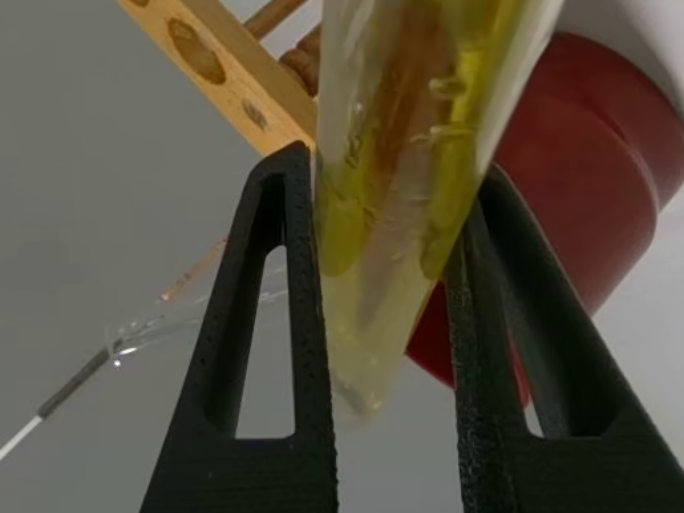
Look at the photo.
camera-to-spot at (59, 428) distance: 40 centimetres
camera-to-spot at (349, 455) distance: 44 centimetres
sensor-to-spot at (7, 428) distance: 39 centimetres
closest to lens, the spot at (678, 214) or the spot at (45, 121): the spot at (678, 214)
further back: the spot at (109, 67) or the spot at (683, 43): the spot at (109, 67)
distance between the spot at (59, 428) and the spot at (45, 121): 15 centimetres
